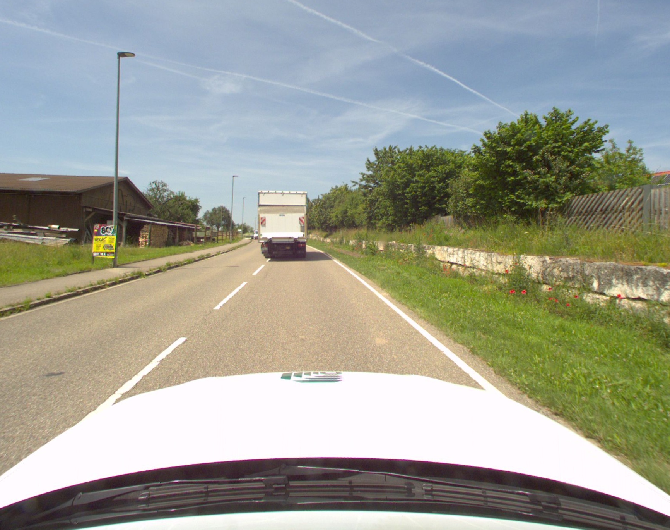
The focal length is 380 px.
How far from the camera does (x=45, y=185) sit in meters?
28.9

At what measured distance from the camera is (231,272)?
13.8 m

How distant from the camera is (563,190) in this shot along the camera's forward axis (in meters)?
11.3

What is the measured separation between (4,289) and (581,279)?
40.6 feet

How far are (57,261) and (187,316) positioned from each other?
943 centimetres

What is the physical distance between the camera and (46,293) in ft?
26.5

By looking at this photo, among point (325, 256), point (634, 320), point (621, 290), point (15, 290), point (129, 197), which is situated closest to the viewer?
point (634, 320)

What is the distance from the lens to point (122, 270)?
43.0 feet

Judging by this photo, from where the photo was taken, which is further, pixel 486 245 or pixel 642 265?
pixel 486 245

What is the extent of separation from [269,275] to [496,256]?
7075 millimetres

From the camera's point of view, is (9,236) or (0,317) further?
(9,236)

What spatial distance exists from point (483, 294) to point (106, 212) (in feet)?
101

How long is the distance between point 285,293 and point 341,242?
30107 mm

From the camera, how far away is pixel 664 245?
6638 mm

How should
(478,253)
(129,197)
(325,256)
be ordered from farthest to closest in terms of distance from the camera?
(129,197), (325,256), (478,253)

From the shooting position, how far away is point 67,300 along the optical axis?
7968 mm

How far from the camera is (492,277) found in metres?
10.1

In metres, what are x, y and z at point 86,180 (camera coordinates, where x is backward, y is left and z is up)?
(-32.94, 23.41, 7.78)

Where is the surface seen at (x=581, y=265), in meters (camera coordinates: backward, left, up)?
(-7.39, -4.54, 0.03)

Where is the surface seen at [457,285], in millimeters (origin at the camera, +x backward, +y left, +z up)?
(-9943, -3078, -477)

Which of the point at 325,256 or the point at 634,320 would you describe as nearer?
the point at 634,320

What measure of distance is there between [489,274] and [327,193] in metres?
50.6

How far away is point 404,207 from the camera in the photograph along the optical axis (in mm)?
23913
